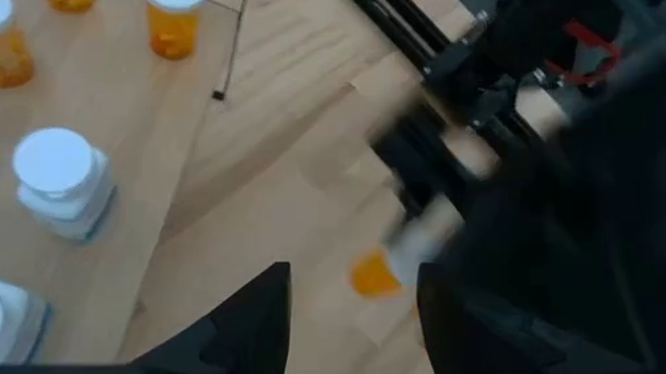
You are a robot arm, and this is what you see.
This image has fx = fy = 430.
From the camera's viewpoint, the farther of the spot at pixel [370, 224] and the spot at pixel [228, 334] is the spot at pixel [370, 224].
From where the picture was taken, the spot at pixel [292, 322] is about 47 cm away.
The depth of the spot at pixel [151, 81] is 36 cm.
Checking the spot at pixel [486, 340] against the spot at pixel [368, 25], the farther from the camera turns out to be the spot at pixel [368, 25].
The estimated depth of the spot at pixel [251, 223] from the camera is 50 cm.
